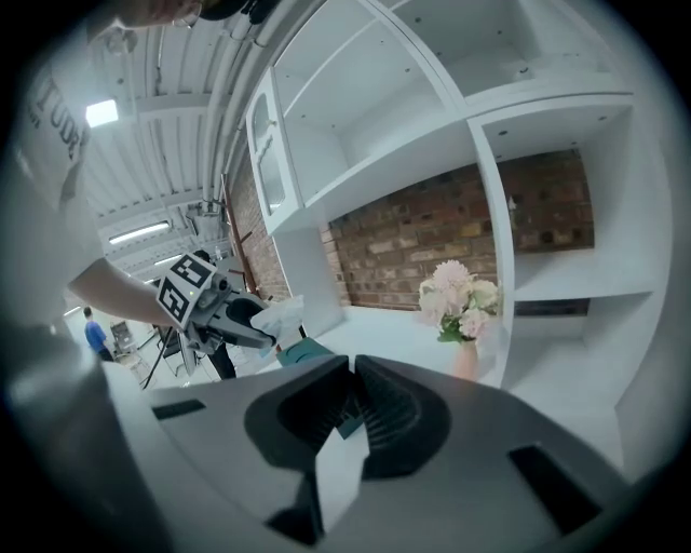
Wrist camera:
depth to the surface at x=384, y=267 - 68.7 centimetres.
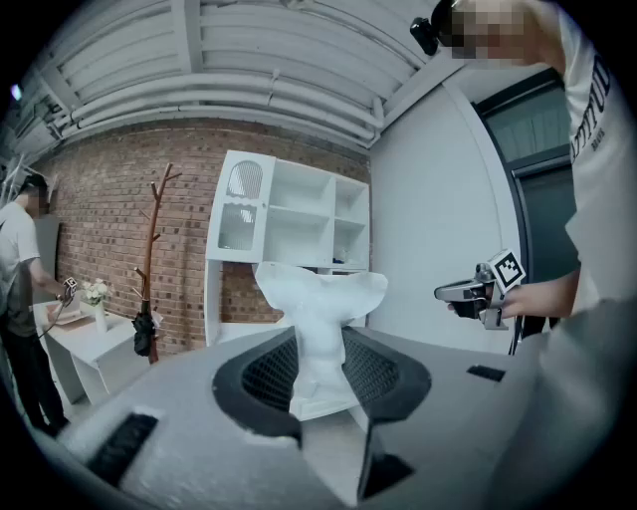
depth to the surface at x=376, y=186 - 145.9 centimetres.
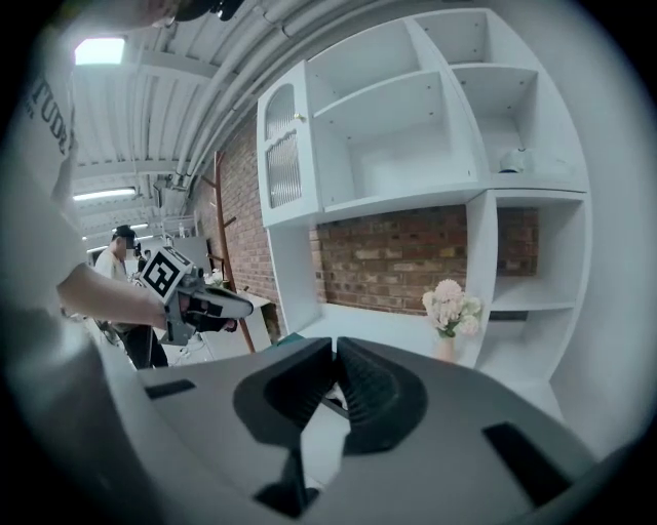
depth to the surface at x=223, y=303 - 21.4 centimetres.
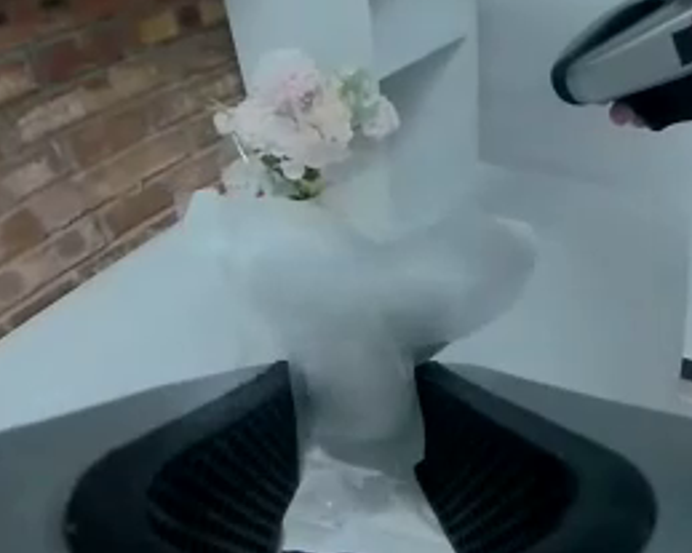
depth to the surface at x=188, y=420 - 8.0 centimetres.
